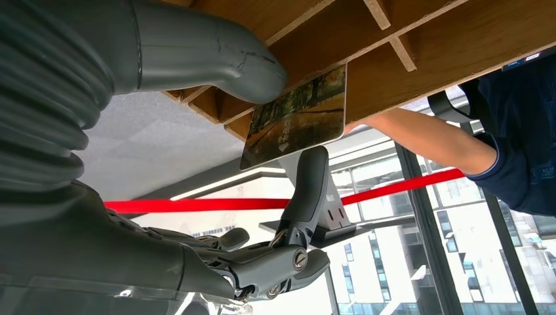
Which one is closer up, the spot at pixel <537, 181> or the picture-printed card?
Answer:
the picture-printed card
